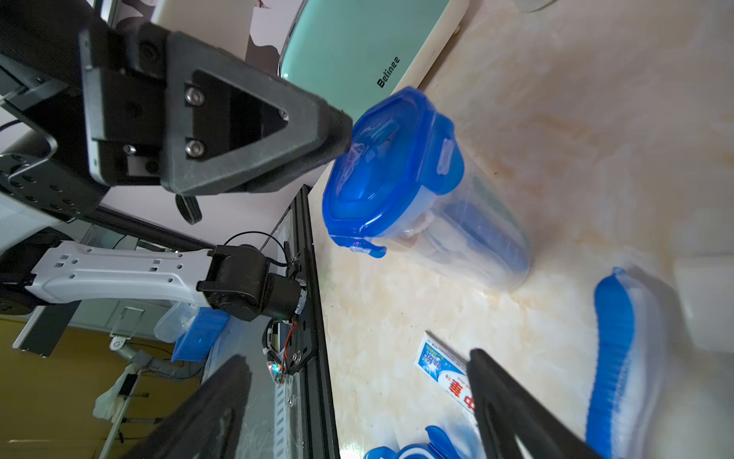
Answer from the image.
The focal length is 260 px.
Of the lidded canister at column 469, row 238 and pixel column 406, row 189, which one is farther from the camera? It would be the lidded canister at column 469, row 238.
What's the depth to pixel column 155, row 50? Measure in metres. The camera is 0.11 m from pixel column 155, row 50.
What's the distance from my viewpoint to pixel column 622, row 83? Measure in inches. 8 in.
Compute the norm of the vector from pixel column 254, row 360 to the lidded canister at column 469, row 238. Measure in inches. Looks like 20 in.
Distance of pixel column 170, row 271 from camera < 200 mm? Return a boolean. False
